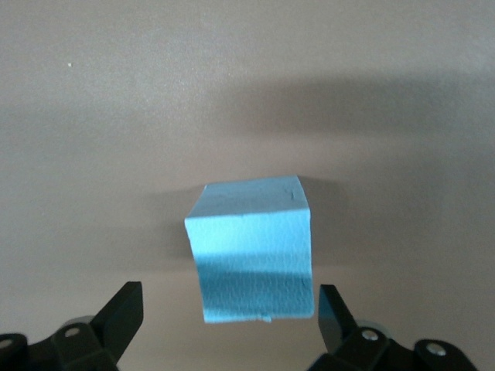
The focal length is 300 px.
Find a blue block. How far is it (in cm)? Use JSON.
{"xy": [248, 228], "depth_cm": 13.5}
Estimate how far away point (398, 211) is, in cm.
18.9
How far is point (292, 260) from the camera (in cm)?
13.7
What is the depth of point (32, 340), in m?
0.237
